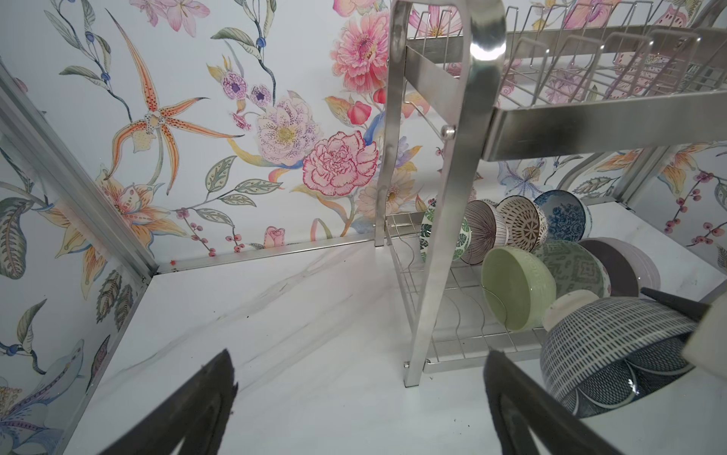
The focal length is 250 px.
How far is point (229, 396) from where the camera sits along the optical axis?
0.301ft

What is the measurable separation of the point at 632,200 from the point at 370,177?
2.362 ft

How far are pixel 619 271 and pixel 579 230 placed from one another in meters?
0.124

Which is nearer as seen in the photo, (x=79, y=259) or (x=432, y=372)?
(x=432, y=372)

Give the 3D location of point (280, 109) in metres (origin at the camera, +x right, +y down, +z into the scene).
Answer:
(-0.137, -0.181, 0.439)

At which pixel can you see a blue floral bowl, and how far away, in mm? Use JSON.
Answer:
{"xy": [564, 216], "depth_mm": 499}

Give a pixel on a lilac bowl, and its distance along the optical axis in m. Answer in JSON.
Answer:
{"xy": [621, 267], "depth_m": 0.355}

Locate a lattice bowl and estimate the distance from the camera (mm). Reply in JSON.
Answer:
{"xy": [525, 223], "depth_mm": 461}

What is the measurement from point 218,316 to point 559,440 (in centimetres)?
50.9

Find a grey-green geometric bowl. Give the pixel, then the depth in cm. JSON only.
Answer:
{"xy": [574, 267], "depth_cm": 37.7}

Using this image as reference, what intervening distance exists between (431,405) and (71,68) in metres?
0.660

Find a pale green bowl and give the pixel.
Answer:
(515, 289)

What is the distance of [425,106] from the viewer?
48.7cm

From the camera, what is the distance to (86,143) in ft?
1.342

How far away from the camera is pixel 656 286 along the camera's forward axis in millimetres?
339

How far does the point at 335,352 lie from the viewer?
40.6 cm

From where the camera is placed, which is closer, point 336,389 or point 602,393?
point 602,393

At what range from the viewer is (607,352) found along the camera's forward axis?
0.164 meters

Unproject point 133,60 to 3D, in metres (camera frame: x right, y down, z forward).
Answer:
(-0.321, -0.213, 0.361)

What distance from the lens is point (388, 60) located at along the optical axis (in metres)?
0.294

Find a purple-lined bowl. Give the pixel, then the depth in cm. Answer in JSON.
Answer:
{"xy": [483, 230], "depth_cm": 50.4}

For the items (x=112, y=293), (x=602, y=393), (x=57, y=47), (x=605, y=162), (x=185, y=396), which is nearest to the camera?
(x=185, y=396)

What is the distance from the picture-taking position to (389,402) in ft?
1.167
